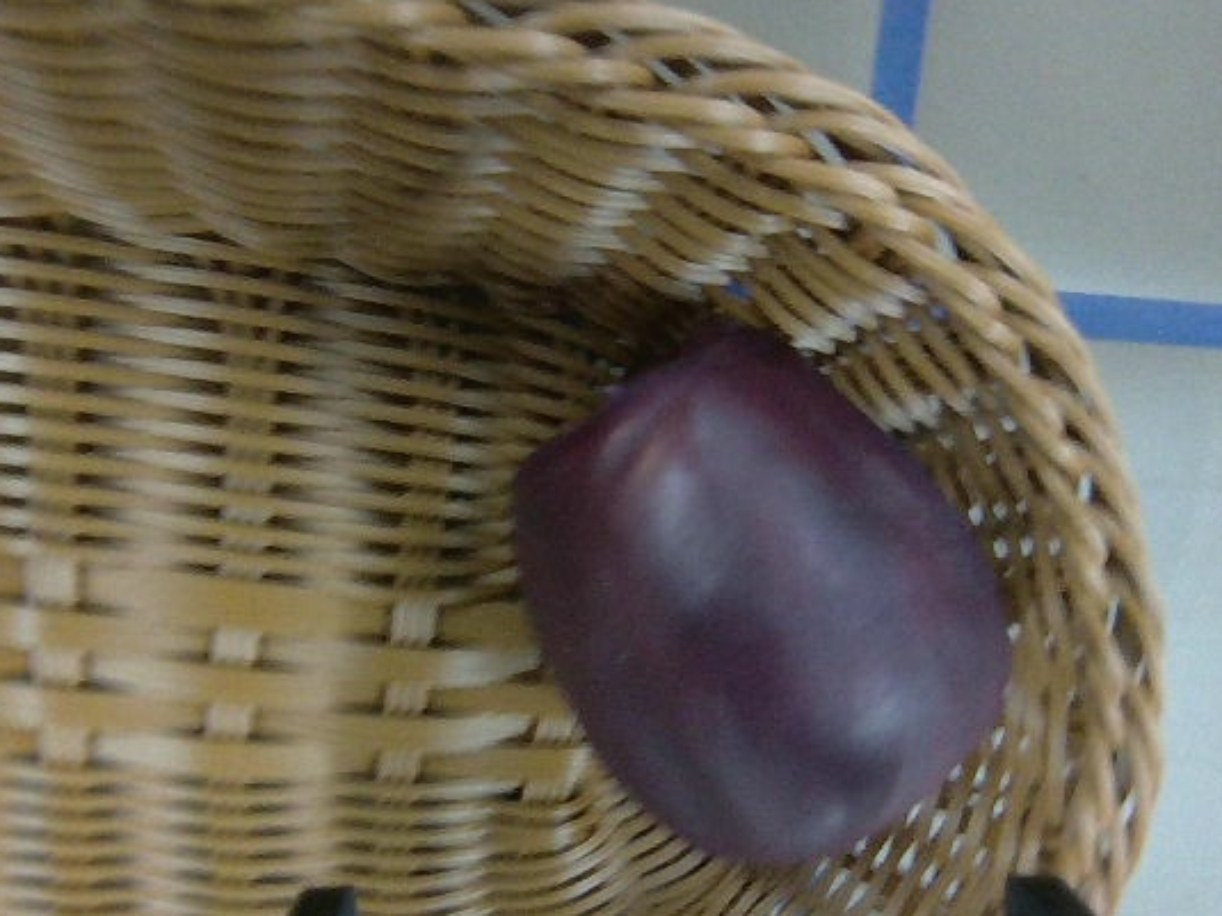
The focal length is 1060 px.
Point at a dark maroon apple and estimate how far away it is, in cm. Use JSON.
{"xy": [766, 606], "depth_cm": 15.9}
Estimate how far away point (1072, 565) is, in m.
0.18
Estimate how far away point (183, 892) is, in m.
0.22
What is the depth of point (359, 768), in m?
0.22
